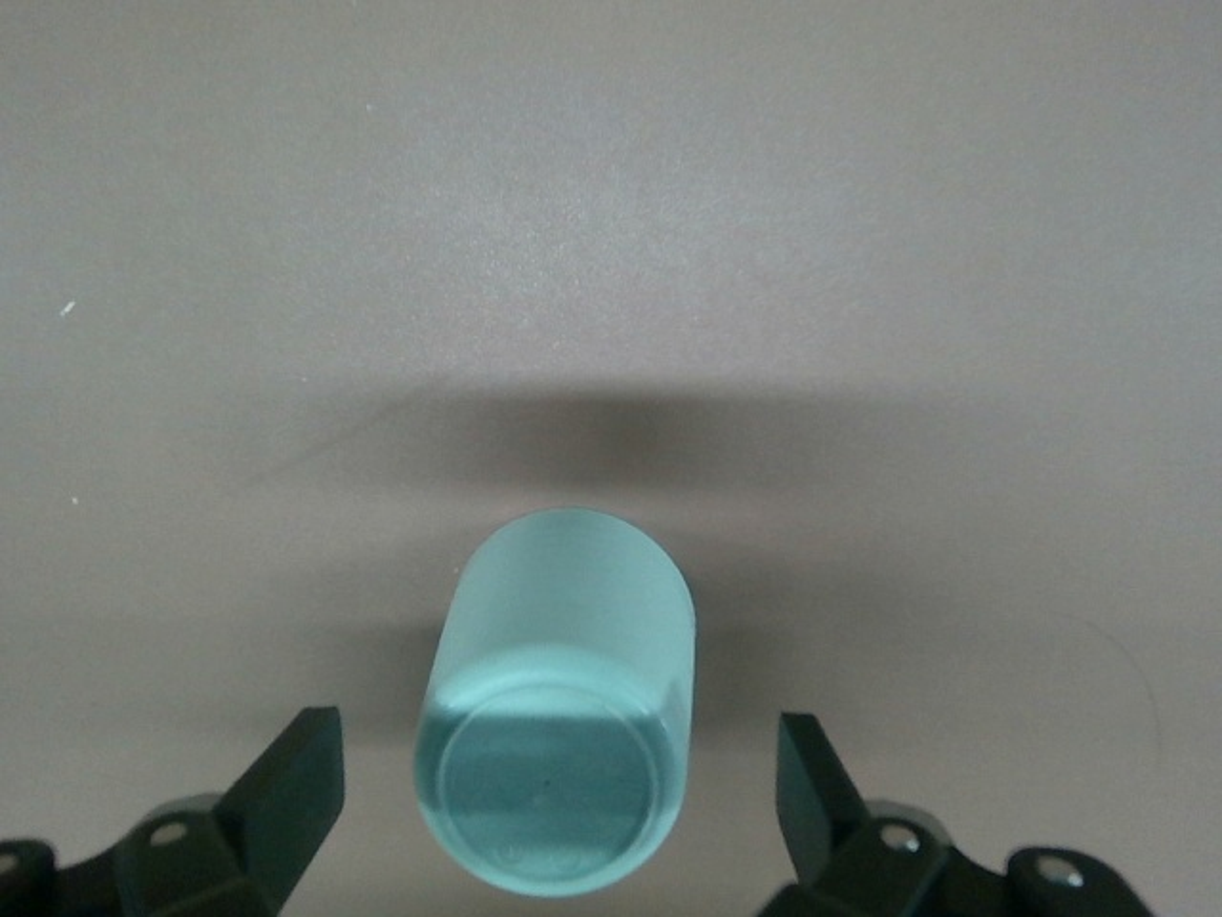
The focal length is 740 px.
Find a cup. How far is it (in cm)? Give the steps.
Location: (558, 734)
Endpoints: (427, 688), (691, 717)
Size in the image = √((691 − 427)² + (717 − 688)²) = 266 px
Real size ≈ 5.6 cm
Depth = focal length × real size ÷ size in the image = 740 × 5.6 ÷ 266 = 15.6 cm
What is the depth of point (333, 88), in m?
0.20
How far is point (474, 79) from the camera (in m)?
0.20
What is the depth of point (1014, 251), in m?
0.21
